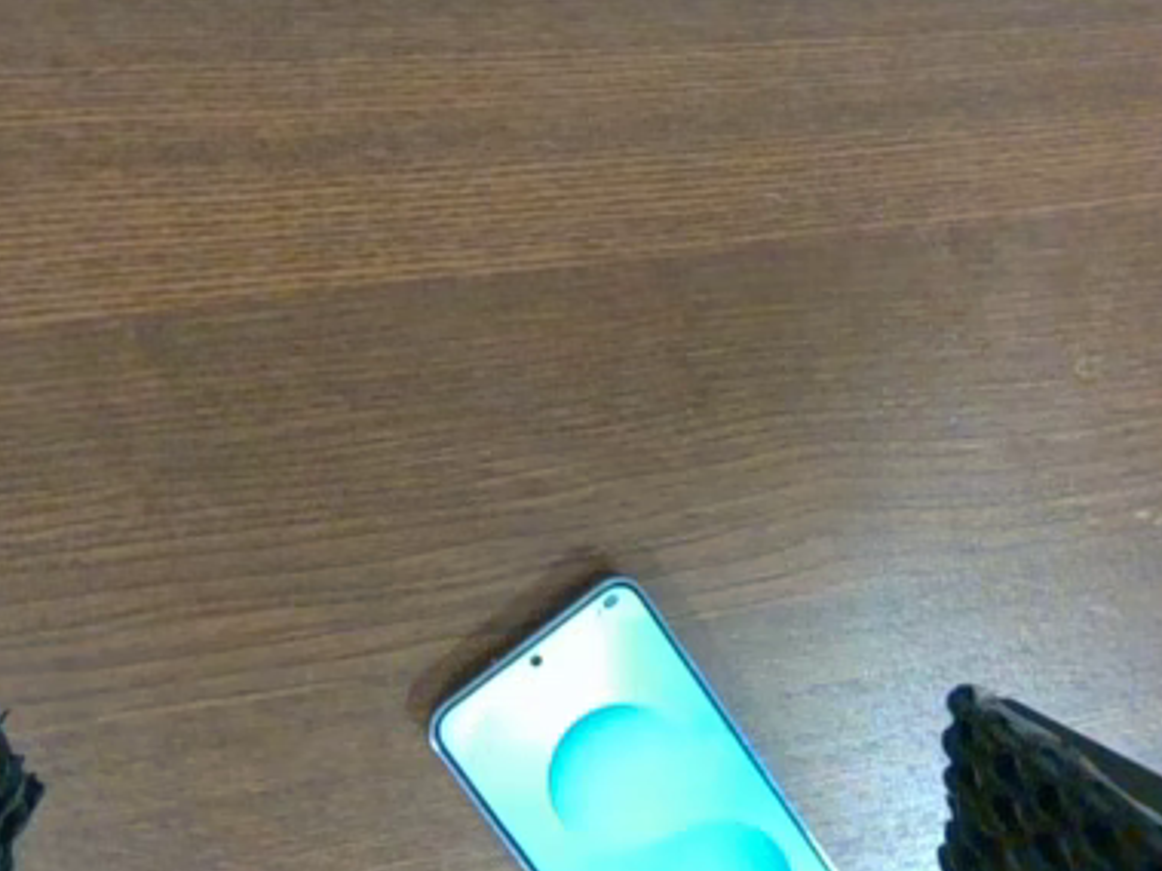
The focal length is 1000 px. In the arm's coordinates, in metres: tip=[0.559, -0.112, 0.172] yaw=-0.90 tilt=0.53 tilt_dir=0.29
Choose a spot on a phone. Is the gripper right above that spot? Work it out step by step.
Phone: pixel (596, 752)
Spot straight below the gripper: (350, 550)
Gap right in the image: about 0.066 m
Gap up in the image: about -0.055 m
Image right, in the arm's axes = (cos(yaw), sin(yaw)) = (cos(-0.90), sin(-0.90)) = (0.622, -0.783)
Image up, in the arm's axes = (-sin(yaw), cos(yaw)) = (0.783, 0.622)
Move = gap right * image right + gap up * image up = 0.066 * (0.622, -0.783) + (-0.055) * (0.783, 0.622) = (-0.002, -0.086) m
Target = tip + move = (0.559, -0.112) + (-0.002, -0.086) = (0.557, -0.198) m
Length of the move = sqrt((-0.002)^2 + (-0.086)^2) = 0.086 m
Lined up (within 0.02 m)? 0.086 >= 0.02, so no
